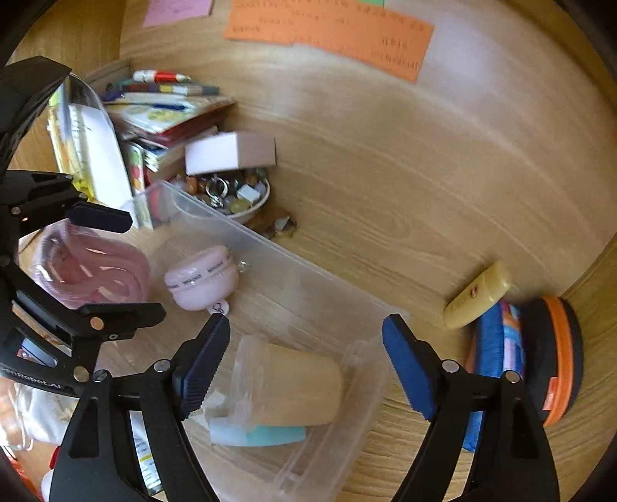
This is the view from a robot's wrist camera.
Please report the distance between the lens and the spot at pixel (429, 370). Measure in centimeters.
about 6.9 centimeters
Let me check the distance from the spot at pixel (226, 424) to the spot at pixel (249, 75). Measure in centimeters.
about 32.4 centimeters
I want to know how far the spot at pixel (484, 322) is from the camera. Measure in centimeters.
about 20.5 centimeters
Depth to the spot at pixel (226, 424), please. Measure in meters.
about 0.135 meters
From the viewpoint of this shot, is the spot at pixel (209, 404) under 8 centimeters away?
nope
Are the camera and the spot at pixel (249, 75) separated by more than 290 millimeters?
nope
